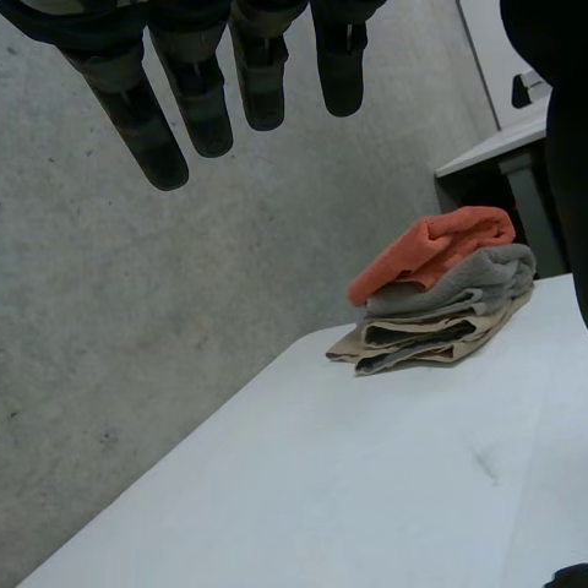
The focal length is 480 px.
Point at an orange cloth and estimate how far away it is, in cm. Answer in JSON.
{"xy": [437, 241], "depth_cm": 59.9}
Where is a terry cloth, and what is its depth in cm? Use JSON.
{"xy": [500, 272], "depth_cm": 58.7}
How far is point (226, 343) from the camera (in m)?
0.84
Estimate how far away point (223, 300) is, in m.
0.86
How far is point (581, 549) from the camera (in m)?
0.29
